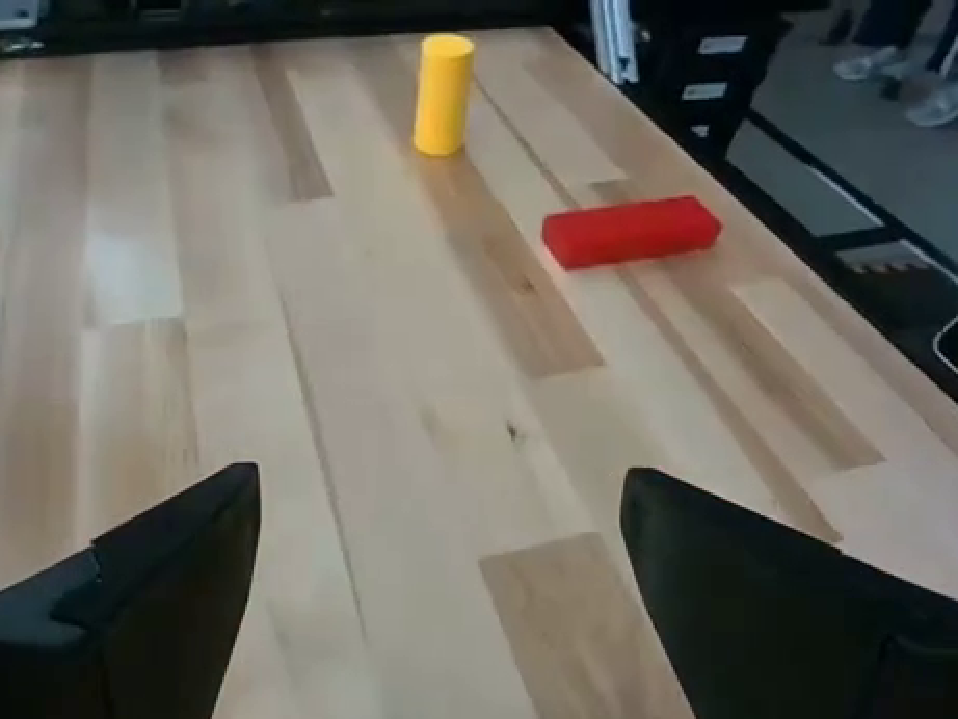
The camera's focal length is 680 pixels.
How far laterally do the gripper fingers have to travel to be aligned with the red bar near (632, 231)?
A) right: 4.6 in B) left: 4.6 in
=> A) right: 4.6 in
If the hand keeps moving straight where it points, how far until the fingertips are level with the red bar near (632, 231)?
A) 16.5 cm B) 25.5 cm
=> B) 25.5 cm
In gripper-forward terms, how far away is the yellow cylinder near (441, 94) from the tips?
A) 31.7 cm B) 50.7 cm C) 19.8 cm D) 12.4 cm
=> A) 31.7 cm
